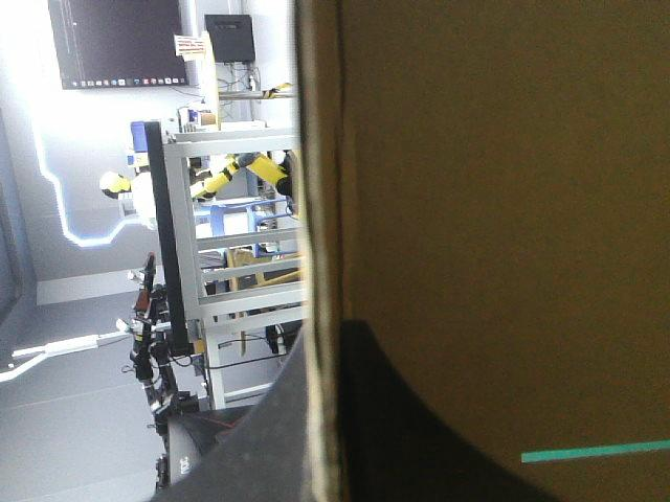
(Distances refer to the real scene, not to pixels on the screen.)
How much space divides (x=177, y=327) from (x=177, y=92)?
4007mm

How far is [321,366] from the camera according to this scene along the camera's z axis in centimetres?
9.5

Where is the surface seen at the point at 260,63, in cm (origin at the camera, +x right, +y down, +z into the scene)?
(-69.5, -159.5, 510.1)

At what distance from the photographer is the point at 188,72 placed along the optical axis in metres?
5.156

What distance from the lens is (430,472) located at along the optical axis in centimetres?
6.3

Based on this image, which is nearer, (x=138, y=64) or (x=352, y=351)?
(x=352, y=351)

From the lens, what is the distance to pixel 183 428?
1.827m

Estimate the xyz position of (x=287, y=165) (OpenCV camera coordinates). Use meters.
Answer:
(-0.295, -0.404, 3.501)

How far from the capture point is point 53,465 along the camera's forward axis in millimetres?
2910

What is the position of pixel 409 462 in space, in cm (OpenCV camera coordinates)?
(1.0, 3.0, 6.6)

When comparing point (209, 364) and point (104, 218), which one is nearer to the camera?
point (209, 364)

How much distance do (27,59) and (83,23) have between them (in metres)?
0.592

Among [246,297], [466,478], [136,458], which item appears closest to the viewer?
[466,478]

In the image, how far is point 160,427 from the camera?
6.567ft

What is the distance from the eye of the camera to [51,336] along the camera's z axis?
4.731 meters

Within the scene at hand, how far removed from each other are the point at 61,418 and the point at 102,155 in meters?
2.762

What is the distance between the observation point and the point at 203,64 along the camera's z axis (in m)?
2.977

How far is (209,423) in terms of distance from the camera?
187.1 centimetres

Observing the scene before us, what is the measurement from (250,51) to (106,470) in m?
3.904

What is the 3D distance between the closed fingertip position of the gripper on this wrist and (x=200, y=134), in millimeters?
1681

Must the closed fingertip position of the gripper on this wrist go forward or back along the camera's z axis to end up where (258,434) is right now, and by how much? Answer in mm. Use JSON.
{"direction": "back", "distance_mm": 46}

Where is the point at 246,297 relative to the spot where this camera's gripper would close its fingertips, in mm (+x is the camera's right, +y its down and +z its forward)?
(-315, 238, 1802)

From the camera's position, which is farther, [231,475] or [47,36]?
[47,36]

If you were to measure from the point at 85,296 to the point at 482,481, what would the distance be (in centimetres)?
601.4

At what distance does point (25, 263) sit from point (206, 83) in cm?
344.5

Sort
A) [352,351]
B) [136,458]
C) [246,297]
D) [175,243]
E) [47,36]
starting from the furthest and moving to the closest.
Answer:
1. [47,36]
2. [136,458]
3. [246,297]
4. [175,243]
5. [352,351]

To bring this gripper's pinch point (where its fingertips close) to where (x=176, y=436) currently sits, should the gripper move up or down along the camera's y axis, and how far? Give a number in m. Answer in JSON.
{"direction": "down", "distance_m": 0.696}
